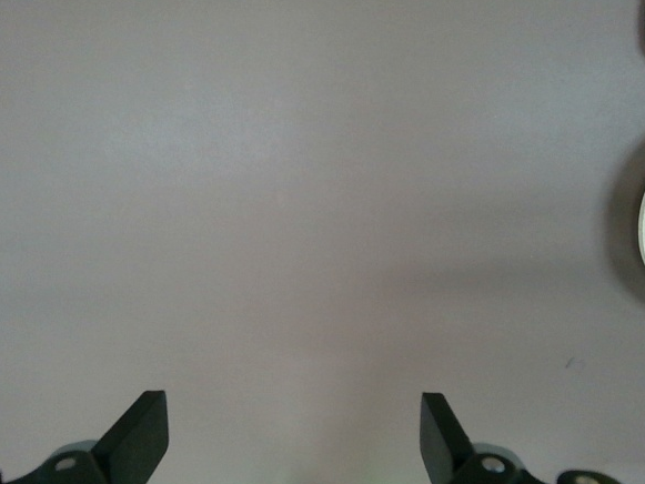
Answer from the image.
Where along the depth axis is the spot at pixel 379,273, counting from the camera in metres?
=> 0.631
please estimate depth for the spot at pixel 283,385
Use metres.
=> 0.670
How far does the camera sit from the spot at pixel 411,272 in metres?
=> 0.629
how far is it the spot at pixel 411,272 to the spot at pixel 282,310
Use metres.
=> 0.200
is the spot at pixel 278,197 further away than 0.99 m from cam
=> no
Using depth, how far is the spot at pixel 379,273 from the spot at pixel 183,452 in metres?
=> 0.442
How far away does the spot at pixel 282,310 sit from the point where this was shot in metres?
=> 0.648
